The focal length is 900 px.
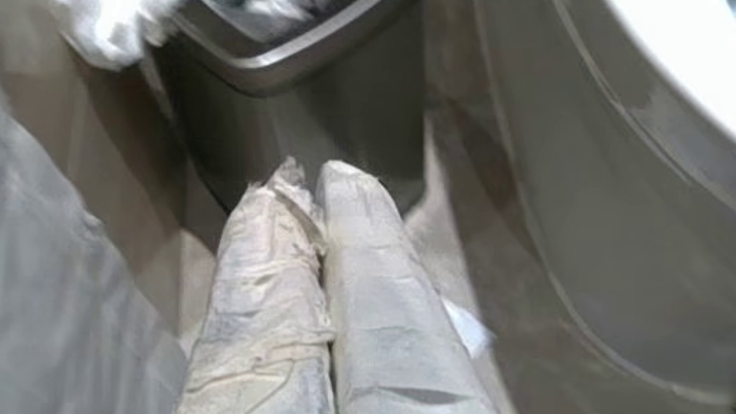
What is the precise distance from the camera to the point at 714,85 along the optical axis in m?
0.43

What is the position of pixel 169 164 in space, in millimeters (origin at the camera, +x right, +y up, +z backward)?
(-198, 43, -868)

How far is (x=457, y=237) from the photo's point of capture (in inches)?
34.83

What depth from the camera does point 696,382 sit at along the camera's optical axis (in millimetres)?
780

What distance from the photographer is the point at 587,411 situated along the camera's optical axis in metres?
0.78

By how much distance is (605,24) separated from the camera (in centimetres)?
47.2

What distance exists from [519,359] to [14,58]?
501 mm

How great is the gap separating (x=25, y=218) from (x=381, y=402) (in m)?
0.22

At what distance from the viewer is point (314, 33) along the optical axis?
61.6 centimetres

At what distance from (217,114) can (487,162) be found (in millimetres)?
333

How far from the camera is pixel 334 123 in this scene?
703 mm

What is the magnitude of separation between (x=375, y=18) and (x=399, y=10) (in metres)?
0.02

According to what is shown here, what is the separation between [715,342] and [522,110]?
279mm

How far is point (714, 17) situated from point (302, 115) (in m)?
0.31

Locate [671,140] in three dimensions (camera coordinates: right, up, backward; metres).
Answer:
(0.142, 0.032, -0.459)

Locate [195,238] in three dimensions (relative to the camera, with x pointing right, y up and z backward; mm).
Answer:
(-177, -31, -893)

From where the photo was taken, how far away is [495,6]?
0.94m

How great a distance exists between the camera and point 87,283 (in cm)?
32.0
